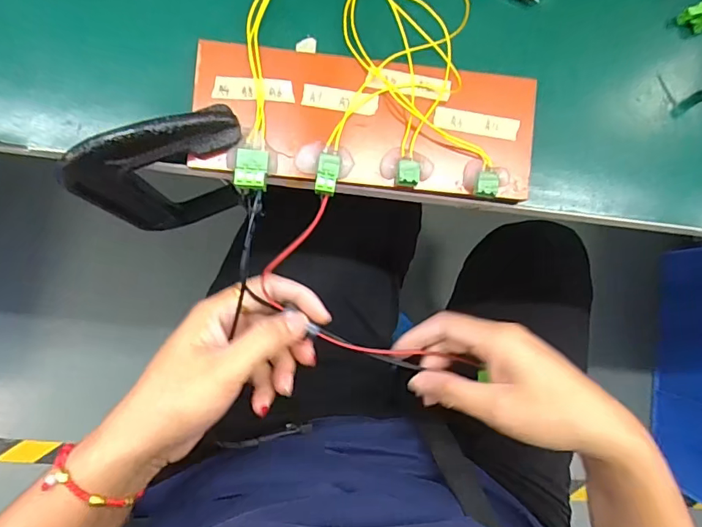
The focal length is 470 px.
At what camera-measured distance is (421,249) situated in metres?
1.016

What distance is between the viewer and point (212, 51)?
26.9cm

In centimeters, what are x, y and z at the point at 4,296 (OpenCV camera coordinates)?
(-69.5, 6.6, 94.9)

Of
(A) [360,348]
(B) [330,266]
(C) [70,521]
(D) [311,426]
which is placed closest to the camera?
(C) [70,521]

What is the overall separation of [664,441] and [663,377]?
0.456 ft

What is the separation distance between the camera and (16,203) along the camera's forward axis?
0.931m

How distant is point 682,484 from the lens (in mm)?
990

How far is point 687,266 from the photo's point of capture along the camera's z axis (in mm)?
941

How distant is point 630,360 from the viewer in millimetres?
1083

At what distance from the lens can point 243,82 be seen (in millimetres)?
267

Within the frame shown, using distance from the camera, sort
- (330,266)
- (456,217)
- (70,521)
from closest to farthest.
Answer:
1. (70,521)
2. (330,266)
3. (456,217)

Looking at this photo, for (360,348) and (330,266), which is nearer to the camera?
(360,348)

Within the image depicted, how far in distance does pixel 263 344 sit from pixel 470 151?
0.167m

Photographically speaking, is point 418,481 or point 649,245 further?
point 649,245

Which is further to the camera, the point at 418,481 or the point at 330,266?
the point at 330,266

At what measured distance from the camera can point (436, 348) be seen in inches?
13.75

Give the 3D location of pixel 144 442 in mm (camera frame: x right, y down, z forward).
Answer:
(-115, 100, 263)

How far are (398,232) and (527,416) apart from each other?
24.4cm

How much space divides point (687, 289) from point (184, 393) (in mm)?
1019

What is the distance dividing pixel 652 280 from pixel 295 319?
0.994 meters

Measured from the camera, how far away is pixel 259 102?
0.860 ft

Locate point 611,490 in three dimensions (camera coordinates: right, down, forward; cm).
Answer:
(16.5, 14.4, 30.0)

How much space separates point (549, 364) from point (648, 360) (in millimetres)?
927
